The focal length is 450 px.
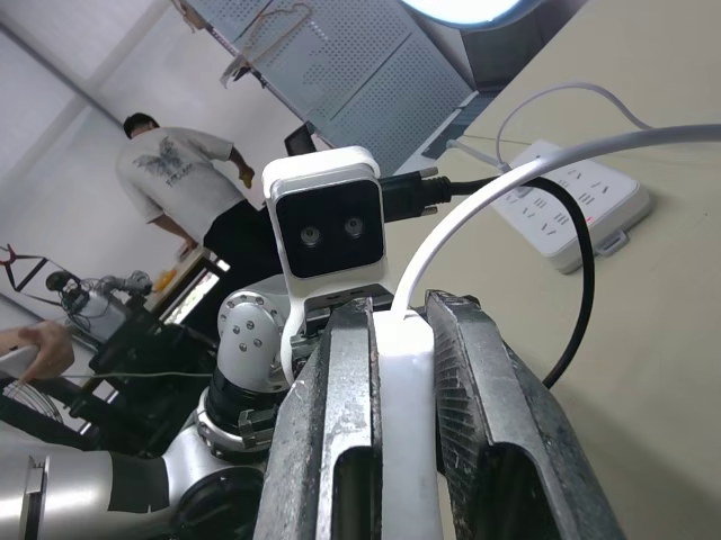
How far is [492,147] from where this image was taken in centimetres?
61.4

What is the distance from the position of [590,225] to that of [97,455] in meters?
0.384

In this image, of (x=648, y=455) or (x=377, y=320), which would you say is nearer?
(x=377, y=320)

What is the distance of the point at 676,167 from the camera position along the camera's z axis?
34.3 centimetres

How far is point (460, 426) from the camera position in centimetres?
6.9

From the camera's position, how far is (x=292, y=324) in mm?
197

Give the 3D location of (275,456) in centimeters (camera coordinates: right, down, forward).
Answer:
(-1.1, 2.6, 6.3)

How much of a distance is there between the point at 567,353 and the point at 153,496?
0.265 m

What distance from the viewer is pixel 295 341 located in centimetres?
18.4

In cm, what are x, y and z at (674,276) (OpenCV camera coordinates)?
(20.8, 0.4, 28.7)

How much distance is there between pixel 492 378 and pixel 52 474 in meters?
0.294

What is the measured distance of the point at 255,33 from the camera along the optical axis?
1.365 meters

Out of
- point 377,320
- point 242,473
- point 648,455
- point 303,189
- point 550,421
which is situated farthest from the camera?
point 242,473

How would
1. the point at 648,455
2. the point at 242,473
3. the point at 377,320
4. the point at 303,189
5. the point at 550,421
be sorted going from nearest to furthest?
the point at 550,421 → the point at 377,320 → the point at 303,189 → the point at 648,455 → the point at 242,473

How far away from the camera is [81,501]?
9.98 inches

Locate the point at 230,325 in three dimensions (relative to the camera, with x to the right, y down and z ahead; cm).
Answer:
(-7.8, 3.5, 28.0)

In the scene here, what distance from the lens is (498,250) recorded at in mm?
438

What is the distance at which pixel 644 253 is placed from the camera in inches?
12.41

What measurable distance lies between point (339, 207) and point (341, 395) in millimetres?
115

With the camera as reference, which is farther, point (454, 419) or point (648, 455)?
point (648, 455)

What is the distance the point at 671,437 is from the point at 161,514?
300mm

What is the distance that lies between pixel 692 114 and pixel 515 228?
168 millimetres
